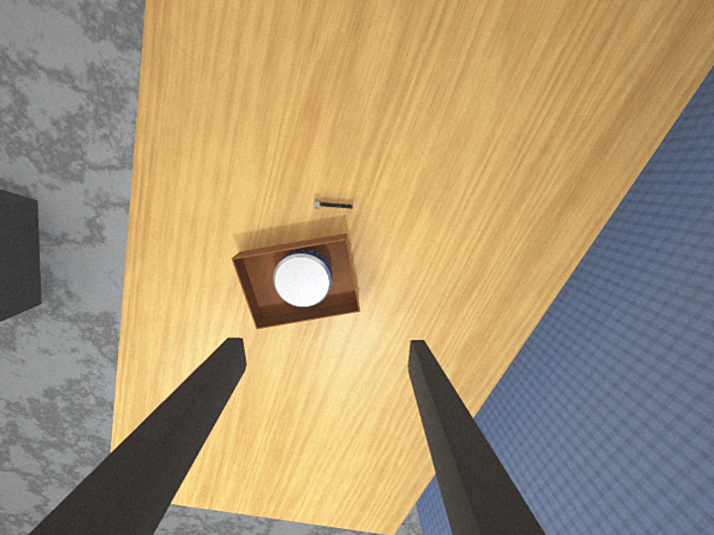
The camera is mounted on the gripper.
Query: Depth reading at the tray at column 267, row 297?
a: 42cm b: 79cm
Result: a
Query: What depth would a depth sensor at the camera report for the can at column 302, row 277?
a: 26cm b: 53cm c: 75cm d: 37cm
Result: d
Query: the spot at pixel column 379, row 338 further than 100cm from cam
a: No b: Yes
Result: a
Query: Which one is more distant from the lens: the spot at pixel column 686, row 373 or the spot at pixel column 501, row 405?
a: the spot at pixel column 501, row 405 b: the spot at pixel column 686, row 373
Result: a
